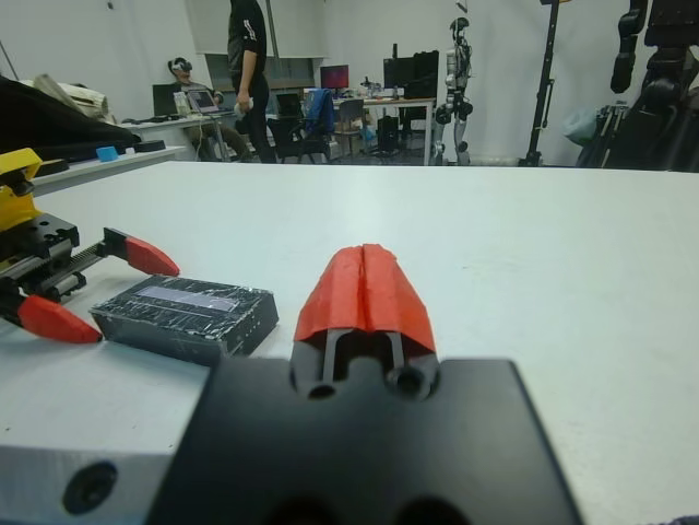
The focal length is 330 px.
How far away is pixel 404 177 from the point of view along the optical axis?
583 millimetres

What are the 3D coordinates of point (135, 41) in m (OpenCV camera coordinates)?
(-1.602, -1.732, 2.278)

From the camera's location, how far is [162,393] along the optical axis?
7.32 inches

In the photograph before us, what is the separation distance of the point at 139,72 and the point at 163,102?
296 mm

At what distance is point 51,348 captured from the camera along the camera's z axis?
0.224 metres

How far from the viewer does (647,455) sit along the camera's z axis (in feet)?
0.456

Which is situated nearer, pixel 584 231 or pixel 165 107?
pixel 584 231

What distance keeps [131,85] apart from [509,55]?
8.511 feet

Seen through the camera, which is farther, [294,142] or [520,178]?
[294,142]

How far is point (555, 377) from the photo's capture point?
18.0 centimetres

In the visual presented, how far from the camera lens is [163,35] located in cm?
243.6

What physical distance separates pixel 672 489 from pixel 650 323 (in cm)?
12.2

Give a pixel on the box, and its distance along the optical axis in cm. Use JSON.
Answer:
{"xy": [186, 315], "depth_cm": 20.8}

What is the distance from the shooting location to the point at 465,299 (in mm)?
248

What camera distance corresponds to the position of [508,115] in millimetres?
2203

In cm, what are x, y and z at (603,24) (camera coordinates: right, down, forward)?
(134.7, -143.1, 174.5)

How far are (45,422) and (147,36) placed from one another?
10.494 ft

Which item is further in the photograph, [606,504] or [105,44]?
[105,44]

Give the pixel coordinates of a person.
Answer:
[248,67]
